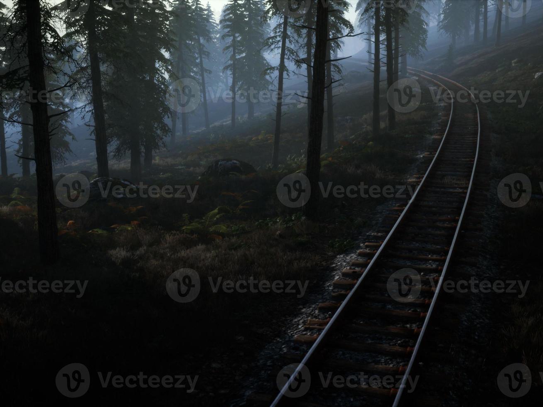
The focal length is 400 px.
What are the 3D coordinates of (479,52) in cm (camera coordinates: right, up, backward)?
(2959, 2153, -5681)

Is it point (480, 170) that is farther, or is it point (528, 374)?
point (480, 170)

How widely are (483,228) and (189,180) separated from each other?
57.9ft

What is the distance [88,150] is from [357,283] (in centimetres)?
6403

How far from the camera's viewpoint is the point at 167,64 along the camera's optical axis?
2608cm

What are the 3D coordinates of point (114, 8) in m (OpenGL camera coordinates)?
(-7.86, 9.80, -19.83)

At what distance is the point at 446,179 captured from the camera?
1437cm

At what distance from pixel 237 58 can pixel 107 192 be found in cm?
3436

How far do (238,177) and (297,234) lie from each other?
7715 mm

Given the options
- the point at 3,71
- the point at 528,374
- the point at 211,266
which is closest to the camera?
the point at 528,374

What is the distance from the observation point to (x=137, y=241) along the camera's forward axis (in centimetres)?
1173

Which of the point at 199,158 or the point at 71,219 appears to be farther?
the point at 199,158

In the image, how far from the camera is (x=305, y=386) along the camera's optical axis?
17.6 ft

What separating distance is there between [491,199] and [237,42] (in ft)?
129

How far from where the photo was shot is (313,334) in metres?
6.62

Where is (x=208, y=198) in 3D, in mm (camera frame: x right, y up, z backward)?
(-2635, 200, -16604)

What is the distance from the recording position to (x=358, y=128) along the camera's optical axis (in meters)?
31.5

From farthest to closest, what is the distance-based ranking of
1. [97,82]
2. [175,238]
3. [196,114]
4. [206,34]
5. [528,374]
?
1. [196,114]
2. [206,34]
3. [97,82]
4. [175,238]
5. [528,374]

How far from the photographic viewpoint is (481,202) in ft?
40.3

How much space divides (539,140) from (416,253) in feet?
47.5

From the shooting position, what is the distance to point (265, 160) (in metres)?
31.1

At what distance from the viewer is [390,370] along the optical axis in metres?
5.62

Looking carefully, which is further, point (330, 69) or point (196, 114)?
point (196, 114)
